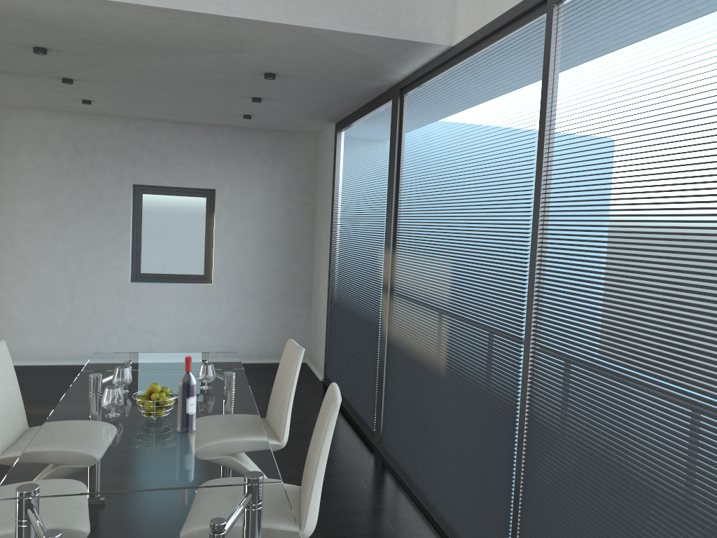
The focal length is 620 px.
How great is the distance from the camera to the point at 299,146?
7.23 meters

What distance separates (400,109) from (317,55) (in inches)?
33.0

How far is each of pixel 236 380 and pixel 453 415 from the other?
1251 millimetres

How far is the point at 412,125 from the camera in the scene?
4.21 meters

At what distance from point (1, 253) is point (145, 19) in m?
4.28

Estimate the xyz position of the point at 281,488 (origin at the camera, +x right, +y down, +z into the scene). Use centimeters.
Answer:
(-27, 76, 216)

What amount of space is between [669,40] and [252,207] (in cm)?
566

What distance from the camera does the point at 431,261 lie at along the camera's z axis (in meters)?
3.81

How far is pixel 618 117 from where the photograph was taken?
6.99ft

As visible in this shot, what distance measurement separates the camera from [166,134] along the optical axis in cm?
684

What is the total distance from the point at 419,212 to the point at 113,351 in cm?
439

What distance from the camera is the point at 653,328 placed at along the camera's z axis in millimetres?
1935

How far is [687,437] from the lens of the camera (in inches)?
70.9

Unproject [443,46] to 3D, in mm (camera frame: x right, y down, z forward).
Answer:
(484, -1265, 3534)

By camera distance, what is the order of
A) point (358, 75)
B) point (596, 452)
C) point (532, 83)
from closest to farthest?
point (596, 452) < point (532, 83) < point (358, 75)

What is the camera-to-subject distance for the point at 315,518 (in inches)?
97.3

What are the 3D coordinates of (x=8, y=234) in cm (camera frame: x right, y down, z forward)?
(-367, -36, 651)

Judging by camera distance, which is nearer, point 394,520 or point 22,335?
point 394,520

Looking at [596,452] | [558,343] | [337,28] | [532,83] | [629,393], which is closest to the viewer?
[629,393]

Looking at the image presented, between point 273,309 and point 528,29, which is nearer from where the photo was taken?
point 528,29

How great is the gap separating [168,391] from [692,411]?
215 centimetres

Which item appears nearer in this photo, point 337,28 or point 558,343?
point 558,343

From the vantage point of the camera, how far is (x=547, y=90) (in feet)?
8.41
